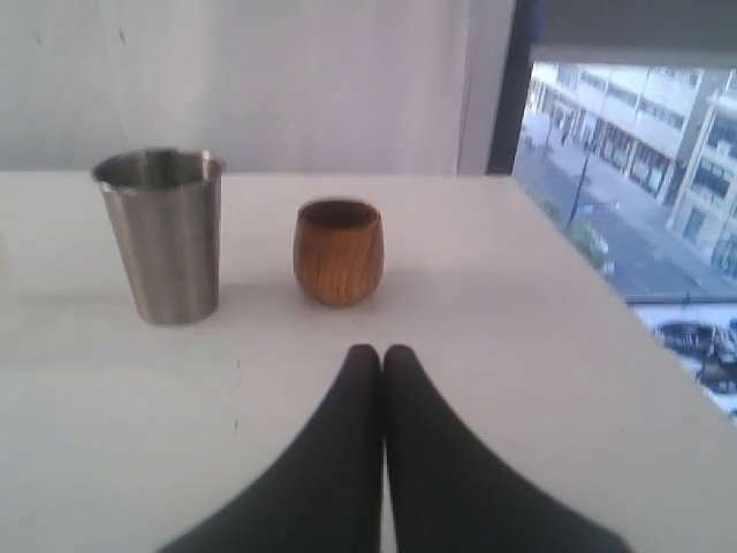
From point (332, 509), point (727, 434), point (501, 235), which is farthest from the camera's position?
point (501, 235)

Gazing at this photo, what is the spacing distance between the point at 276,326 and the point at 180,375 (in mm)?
83

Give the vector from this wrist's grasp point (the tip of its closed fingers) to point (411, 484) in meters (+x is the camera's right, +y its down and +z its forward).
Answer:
(0.004, -0.006, -0.051)

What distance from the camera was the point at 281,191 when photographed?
0.682 m

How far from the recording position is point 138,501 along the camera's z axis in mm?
293

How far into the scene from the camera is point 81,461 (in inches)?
12.33

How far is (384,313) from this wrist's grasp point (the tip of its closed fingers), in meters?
0.342

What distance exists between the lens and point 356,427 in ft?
0.275

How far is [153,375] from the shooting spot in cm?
38.0

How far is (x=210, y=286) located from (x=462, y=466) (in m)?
0.387

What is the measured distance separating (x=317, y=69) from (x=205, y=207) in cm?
40.9

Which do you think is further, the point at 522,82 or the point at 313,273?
the point at 522,82

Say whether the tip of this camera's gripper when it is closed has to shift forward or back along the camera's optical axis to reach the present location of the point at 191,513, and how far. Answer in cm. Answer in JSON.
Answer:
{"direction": "forward", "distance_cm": 16.9}

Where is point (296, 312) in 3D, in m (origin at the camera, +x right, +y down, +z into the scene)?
(-0.057, 0.050, 0.456)

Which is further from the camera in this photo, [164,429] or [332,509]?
[164,429]

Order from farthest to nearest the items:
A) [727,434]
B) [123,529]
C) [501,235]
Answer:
[501,235] > [727,434] > [123,529]

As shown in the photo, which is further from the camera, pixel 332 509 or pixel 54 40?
pixel 54 40

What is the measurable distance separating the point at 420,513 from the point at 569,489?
296mm

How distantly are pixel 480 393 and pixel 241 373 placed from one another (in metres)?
0.163

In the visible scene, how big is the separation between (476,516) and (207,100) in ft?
2.477

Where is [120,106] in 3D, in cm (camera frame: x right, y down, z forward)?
(-32.0, -18.7, 74.2)

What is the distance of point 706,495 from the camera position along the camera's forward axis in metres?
0.318

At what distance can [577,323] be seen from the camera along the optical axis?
0.468 metres

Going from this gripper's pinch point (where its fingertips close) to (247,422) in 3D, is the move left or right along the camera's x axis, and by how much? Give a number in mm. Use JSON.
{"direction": "left", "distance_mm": 75}

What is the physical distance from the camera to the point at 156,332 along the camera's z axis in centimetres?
42.1

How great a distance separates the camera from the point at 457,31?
731 mm

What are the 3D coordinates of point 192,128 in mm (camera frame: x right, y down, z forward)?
(-233, -164, 764)
